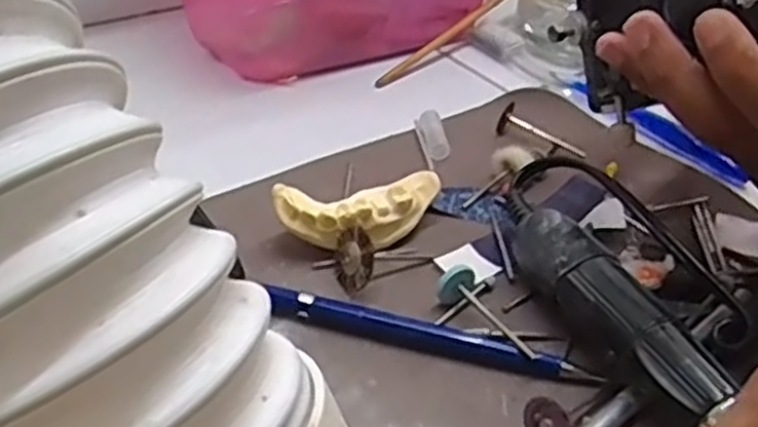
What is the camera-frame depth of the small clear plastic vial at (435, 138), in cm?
40.1
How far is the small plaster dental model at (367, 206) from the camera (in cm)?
32.7
